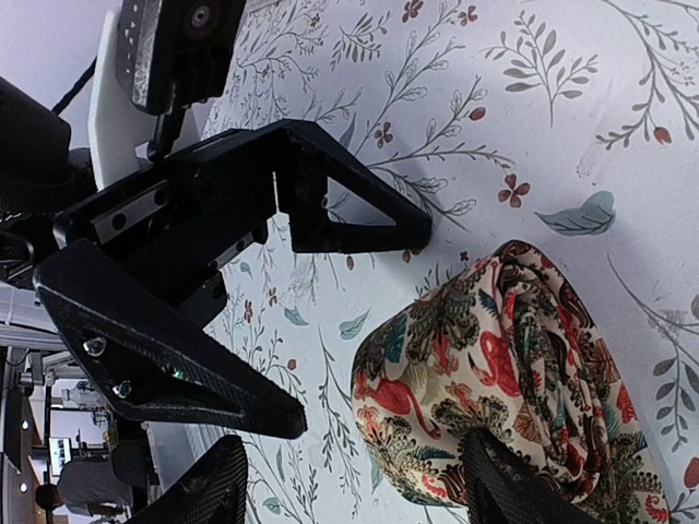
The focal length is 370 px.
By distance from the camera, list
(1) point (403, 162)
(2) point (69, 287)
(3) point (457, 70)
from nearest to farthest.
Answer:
(2) point (69, 287) < (3) point (457, 70) < (1) point (403, 162)

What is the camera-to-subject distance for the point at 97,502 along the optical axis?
1704 mm

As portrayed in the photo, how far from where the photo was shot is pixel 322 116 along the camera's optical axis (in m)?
0.237

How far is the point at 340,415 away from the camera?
7.46 inches

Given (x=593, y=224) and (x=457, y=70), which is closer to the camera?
(x=593, y=224)

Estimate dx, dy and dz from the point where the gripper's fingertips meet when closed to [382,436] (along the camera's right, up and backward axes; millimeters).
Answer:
(9, -3, -14)

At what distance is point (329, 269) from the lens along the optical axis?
0.211m

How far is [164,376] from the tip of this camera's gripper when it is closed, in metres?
0.068

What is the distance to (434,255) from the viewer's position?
0.499ft

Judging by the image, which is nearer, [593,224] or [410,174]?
[593,224]

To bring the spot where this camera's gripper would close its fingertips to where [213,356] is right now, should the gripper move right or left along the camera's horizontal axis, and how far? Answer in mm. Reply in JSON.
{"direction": "left", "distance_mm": 33}

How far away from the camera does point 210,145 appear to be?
14.5 cm

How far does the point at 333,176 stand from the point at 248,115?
251mm

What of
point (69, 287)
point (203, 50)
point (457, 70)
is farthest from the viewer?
point (457, 70)

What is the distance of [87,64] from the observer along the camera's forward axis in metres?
0.421

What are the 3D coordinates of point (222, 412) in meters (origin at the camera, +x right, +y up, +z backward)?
(-0.034, -0.041, -0.090)

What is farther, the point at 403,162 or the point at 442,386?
the point at 403,162

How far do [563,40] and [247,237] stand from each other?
16.6cm

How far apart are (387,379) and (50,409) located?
4.062 metres

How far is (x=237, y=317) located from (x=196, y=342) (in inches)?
9.69

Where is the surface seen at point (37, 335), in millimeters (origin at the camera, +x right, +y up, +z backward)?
(-638, -155, -562)

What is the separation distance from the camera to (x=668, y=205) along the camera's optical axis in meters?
0.080

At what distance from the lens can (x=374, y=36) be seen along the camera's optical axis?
0.202m

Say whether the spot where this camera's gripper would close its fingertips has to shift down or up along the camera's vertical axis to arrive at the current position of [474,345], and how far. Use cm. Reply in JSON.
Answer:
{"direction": "up", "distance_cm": 3.3}

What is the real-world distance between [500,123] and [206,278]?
13.5cm

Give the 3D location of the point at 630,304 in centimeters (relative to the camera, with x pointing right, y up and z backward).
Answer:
(8.3, -1.3, -8.8)

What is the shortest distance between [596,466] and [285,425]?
0.276ft
